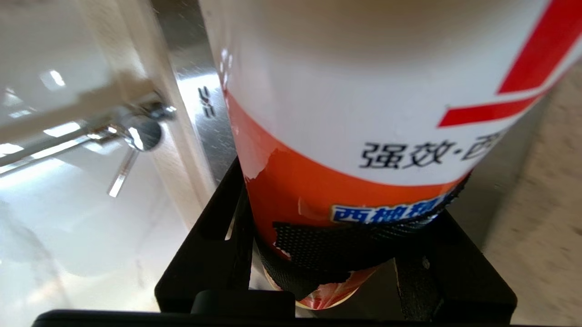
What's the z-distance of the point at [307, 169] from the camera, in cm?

6

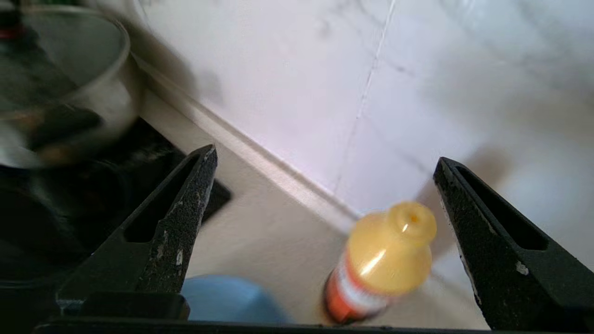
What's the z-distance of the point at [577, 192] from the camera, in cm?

21

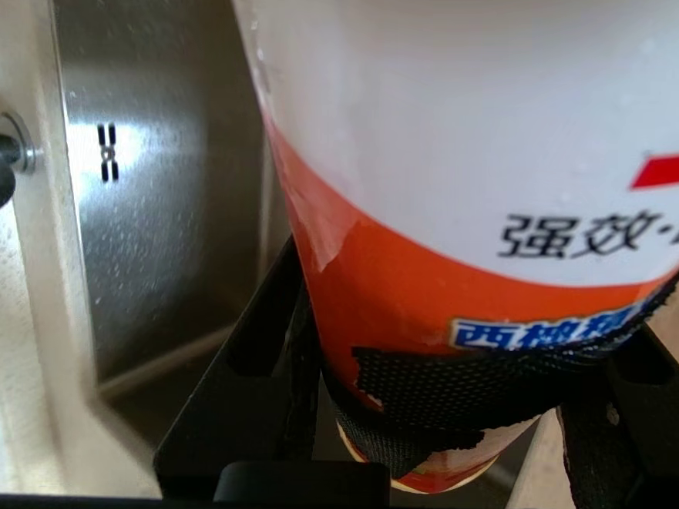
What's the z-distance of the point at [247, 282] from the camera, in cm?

64

